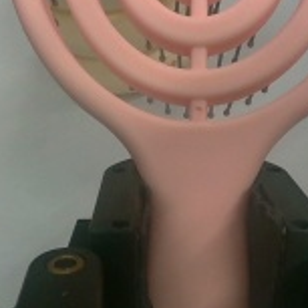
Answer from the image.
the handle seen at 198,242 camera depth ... 3.0 in
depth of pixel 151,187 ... 3.1 in
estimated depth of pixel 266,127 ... 3.0 in
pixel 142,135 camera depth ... 3.1 in
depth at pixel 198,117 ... 3.1 in
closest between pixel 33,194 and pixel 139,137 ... Pixel 139,137
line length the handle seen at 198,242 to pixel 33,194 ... 7.2 in
